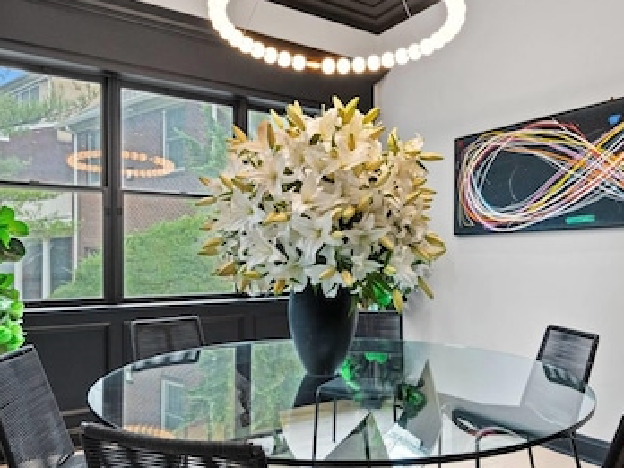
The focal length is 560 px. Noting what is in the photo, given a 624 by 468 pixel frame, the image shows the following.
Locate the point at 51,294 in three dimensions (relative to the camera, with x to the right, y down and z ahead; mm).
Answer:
(-1625, 391, 3590)

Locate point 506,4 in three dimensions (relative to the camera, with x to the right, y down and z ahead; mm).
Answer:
(1285, -1498, 3737)

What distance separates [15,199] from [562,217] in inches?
131

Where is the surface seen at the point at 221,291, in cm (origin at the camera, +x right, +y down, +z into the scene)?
(-67, 44, 422)

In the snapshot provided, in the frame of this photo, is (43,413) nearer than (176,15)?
Yes

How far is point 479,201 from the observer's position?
386cm

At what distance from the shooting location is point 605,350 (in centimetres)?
308

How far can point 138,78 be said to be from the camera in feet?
12.9

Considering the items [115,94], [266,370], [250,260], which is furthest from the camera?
[115,94]

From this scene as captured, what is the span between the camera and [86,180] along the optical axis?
12.4 feet

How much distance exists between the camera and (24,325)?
3.39 meters

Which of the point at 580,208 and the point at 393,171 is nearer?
the point at 393,171

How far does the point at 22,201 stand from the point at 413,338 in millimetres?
2906

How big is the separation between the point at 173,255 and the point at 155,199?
0.41m

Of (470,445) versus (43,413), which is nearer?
(470,445)

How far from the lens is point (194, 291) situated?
410 centimetres

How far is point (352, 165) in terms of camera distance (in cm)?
171

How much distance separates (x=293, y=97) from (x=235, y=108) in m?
0.47

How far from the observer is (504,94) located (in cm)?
372

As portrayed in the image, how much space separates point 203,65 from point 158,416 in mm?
2990

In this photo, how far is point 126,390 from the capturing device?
6.26ft

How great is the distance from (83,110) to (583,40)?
3118mm

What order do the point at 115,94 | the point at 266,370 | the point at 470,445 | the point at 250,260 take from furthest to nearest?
the point at 115,94
the point at 266,370
the point at 250,260
the point at 470,445
